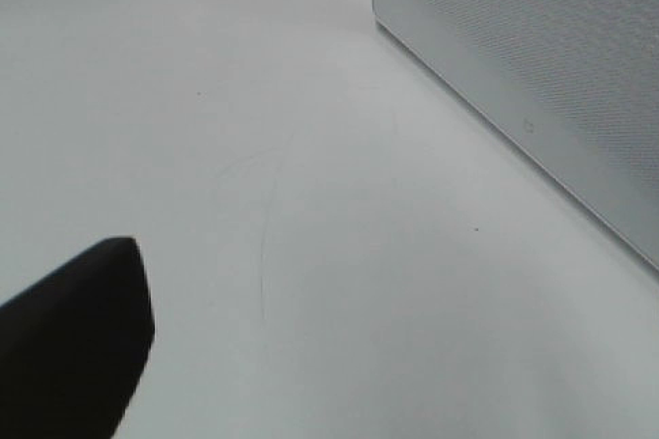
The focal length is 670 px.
### TCP to the microwave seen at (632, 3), side/vertical/depth components in mm?
110 mm right / 18 mm up / 222 mm forward.

